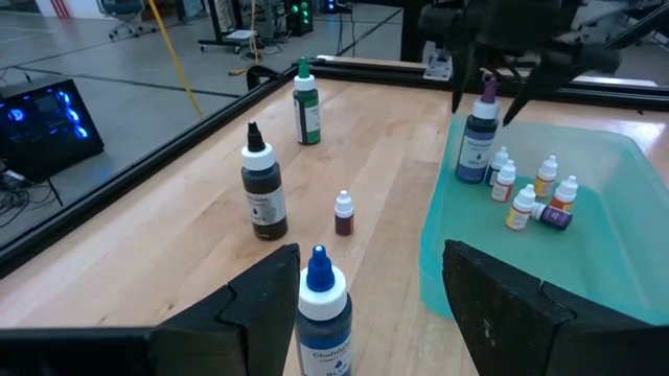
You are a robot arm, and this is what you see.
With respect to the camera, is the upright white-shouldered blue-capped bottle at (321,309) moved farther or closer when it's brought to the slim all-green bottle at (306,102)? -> farther
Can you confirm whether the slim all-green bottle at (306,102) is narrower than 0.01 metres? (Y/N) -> N
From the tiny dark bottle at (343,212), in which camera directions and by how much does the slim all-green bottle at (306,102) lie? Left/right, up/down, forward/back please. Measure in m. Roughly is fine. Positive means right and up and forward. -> [-0.05, 0.14, 0.13]
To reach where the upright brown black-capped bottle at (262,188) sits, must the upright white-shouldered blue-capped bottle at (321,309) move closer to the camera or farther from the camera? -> farther
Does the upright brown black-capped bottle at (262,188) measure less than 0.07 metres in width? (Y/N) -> Y
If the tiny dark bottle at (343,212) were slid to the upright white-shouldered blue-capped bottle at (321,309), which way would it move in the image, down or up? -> down
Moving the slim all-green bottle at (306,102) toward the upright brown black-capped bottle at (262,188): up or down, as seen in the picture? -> down
